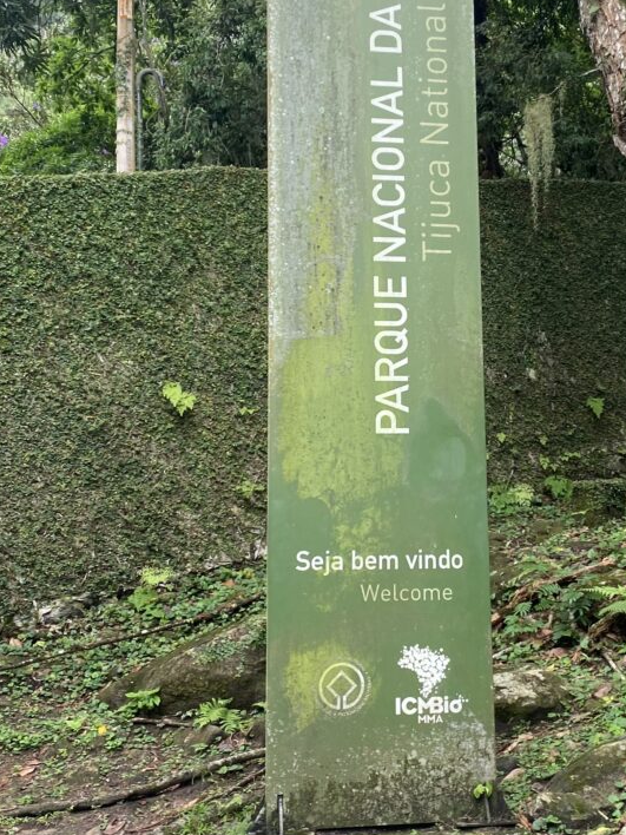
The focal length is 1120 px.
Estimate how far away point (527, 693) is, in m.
5.102
